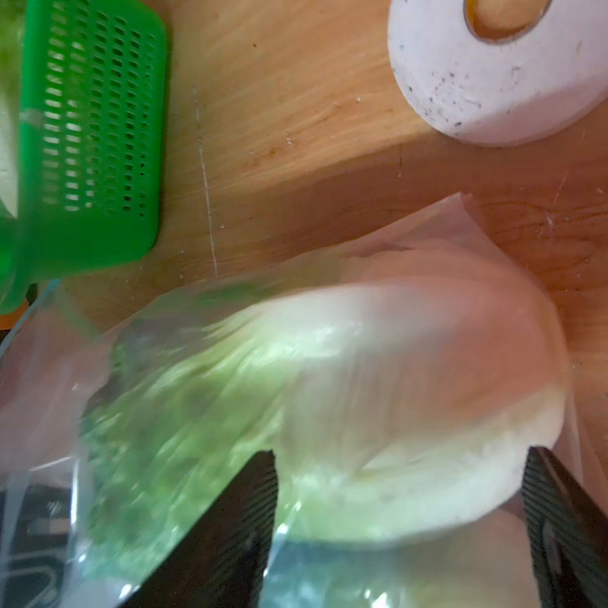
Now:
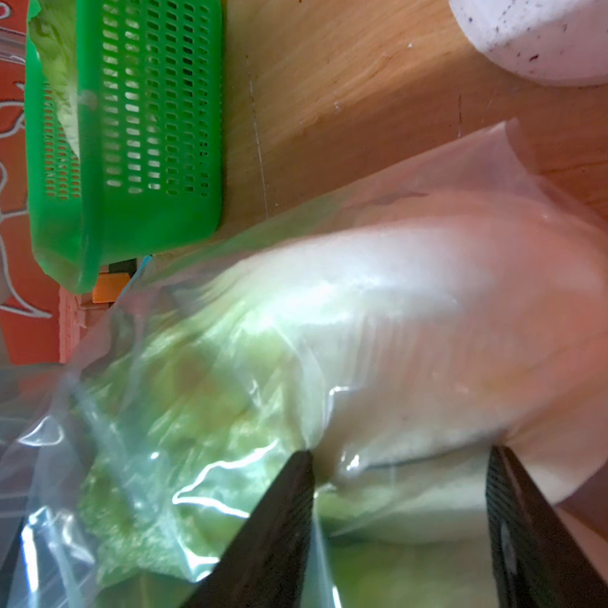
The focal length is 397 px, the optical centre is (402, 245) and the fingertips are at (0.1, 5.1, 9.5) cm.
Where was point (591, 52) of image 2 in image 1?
[497, 125]
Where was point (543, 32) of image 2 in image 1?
[465, 107]
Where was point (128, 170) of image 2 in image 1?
[66, 188]
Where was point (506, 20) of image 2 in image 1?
[437, 94]
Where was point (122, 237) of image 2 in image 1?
[53, 257]
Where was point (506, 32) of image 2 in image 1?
[438, 103]
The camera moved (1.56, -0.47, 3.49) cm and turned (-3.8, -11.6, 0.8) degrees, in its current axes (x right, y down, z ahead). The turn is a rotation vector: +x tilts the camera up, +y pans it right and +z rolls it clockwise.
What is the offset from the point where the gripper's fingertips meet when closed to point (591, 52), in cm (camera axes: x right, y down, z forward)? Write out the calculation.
In image 1: (497, 125)
Lens distortion: small
Without the rotation = (497, 125) rotated by (3.8, 11.6, -0.8) degrees = (589, 83)
Disparity in y = 83 - 52 = 31 px
Pixels from centre = 83 - 245 = -162 px
Depth = (focal length · move down - pixels from centre · move ahead) / disparity = (397 · (-0.47) - (-162) · 3.49) / 31 = (-186.59 - (-565.38)) / 31 = 378.79 / 31 = 12.2 cm
Right of the camera ≈ 5.8 cm
Down from the camera ≈ -5.5 cm
From the fingertips = (right, down, depth) - fingertips = (5.8, -5.5, 12.2) - (0.1, 5.1, 9.5) = (5.7, -10.6, 2.7) cm
Between the fingers? no
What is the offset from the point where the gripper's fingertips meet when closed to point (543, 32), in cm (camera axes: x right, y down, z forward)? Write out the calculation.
In image 1: (465, 107)
Lens distortion: small
Without the rotation = (465, 107) rotated by (3.8, 11.6, -0.8) degrees = (552, 66)
Disparity in y = 66 - 32 = 34 px
Pixels from centre = 66 - 245 = -179 px
Depth = (focal length · move down - pixels from centre · move ahead) / disparity = (397 · (-0.47) - (-179) · 3.49) / 34 = (-186.59 - (-624.71)) / 34 = 438.12 / 34 = 12.9 cm
Right of the camera ≈ 4.6 cm
Down from the camera ≈ -6.4 cm
From the fingertips = (right, down, depth) - fingertips = (4.6, -6.4, 12.9) - (0.1, 5.1, 9.5) = (4.5, -11.5, 3.4) cm
Between the fingers? no
